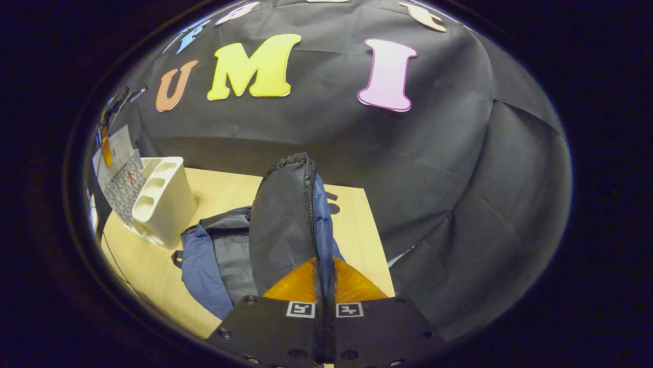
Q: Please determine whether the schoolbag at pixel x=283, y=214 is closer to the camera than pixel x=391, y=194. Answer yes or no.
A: yes
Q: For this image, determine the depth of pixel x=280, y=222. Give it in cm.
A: 17.0 centimetres from the camera.
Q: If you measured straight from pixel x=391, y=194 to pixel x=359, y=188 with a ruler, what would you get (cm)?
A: The distance is about 14.4 centimetres.
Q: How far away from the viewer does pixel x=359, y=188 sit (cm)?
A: 72.1 centimetres or so.
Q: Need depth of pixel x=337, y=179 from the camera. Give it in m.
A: Somewhere near 0.684 metres.
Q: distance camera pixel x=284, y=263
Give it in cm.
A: About 15.4 centimetres from the camera.
